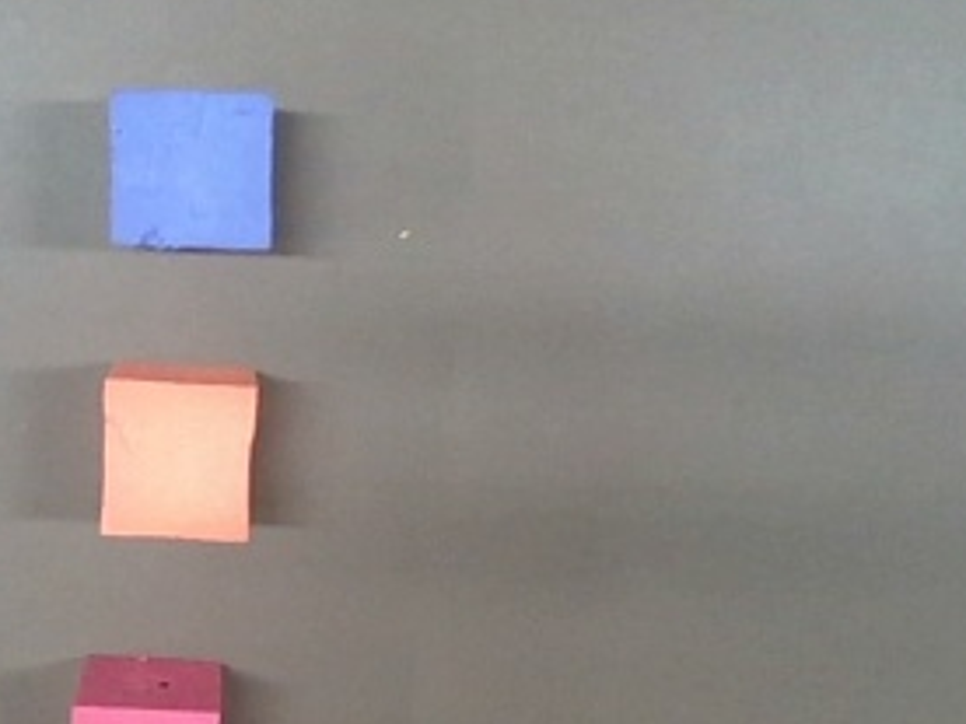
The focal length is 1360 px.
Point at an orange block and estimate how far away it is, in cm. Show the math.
Location: (180, 421)
Endpoints: (174, 535), (183, 367)
Size in the image = sqrt((183 - 174)**2 + (535 - 367)**2) = 168 px
Physical size ~ 6.7 cm
Depth = focal length * physical size / size in the image = 1360 * 6.7 / 168 = 54.2 cm
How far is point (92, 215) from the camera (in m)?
0.570
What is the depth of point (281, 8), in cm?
56.5
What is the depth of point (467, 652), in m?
0.616
